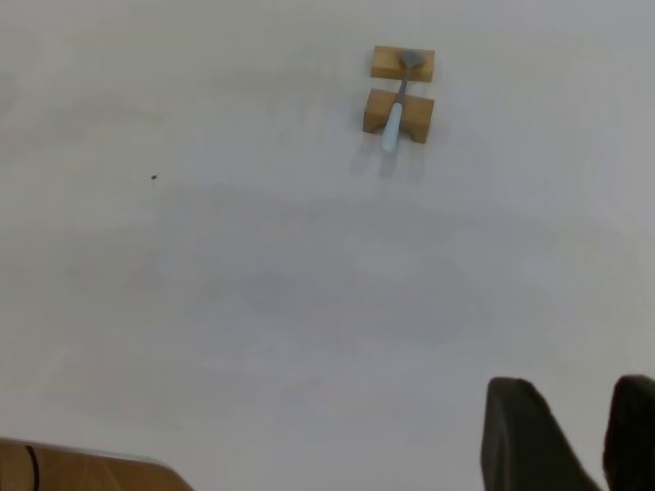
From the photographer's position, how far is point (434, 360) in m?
0.48

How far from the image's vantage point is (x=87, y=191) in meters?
0.55

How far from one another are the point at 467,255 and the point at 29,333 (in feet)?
1.17

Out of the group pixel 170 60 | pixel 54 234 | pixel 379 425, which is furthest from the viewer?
pixel 170 60

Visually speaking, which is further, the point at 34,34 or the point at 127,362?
the point at 34,34

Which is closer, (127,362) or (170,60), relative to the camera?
(127,362)

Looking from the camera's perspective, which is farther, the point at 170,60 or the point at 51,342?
the point at 170,60

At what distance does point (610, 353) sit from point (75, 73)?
1.789 ft

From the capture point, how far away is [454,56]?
63.8 centimetres

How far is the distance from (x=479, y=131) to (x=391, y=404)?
27.9 cm

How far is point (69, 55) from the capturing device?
0.62 metres

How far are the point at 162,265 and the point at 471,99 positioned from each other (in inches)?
13.17

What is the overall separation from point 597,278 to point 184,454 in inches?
13.95

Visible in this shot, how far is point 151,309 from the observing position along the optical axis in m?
0.50

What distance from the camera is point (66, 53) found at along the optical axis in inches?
24.67

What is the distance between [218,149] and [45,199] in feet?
0.51

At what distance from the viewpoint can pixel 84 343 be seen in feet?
1.58

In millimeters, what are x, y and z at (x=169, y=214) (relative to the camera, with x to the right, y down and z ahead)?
(-133, -32, 540)

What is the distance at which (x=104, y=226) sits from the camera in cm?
53.2

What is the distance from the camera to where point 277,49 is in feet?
2.09

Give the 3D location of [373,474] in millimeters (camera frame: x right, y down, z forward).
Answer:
(35, 157, 439)

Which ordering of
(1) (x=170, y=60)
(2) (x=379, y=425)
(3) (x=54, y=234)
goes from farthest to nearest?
(1) (x=170, y=60) > (3) (x=54, y=234) > (2) (x=379, y=425)

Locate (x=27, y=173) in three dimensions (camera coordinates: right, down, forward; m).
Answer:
(-0.262, -0.069, 0.556)
